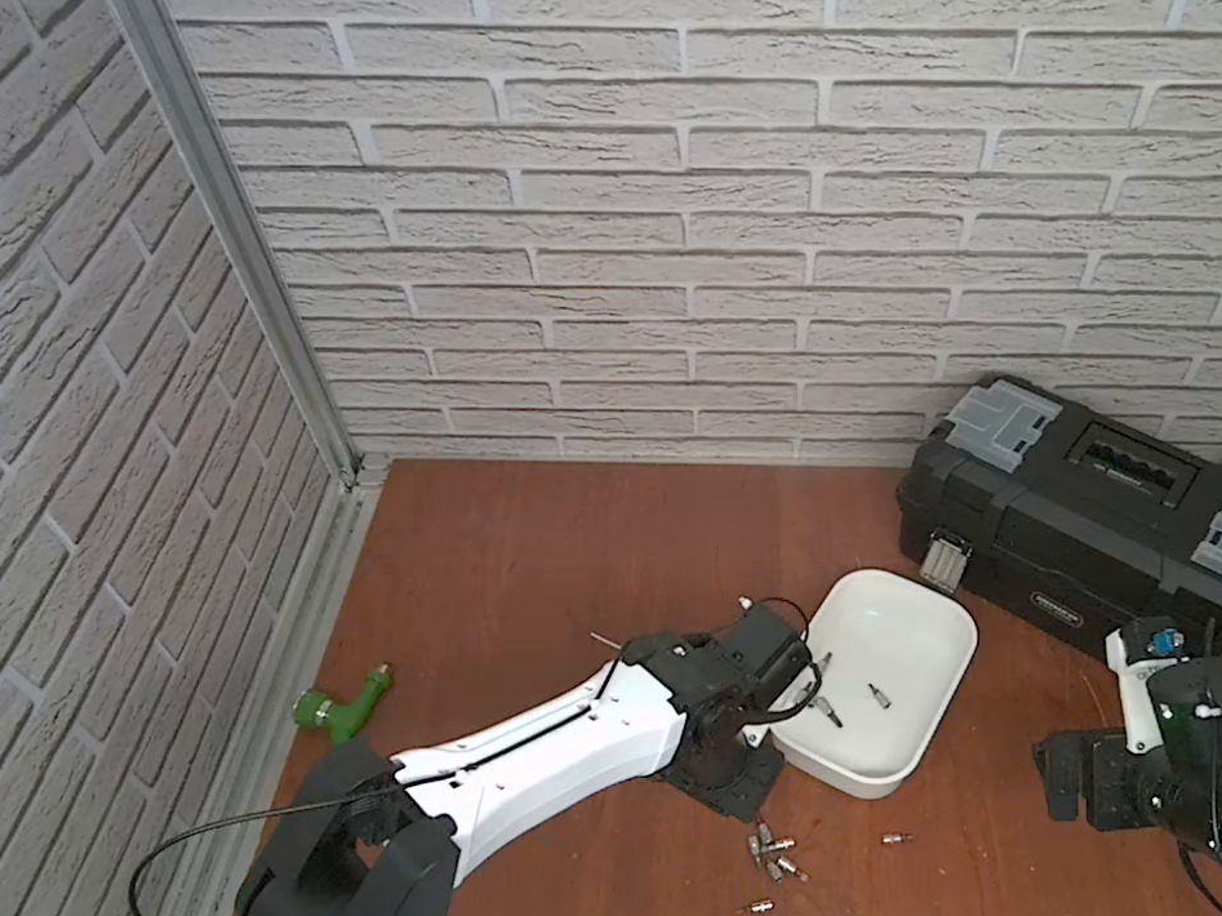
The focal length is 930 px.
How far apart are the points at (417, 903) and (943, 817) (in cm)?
61.0
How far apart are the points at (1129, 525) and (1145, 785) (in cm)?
37.1
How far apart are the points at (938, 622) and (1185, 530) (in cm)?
26.2
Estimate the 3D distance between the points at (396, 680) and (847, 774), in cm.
50.1
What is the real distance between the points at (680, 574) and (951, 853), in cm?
43.6
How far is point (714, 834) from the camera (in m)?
0.913
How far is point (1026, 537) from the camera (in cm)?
95.8
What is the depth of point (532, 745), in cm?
52.1
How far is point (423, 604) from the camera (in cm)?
108.7
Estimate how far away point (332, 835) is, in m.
0.460
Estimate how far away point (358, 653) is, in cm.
104.6
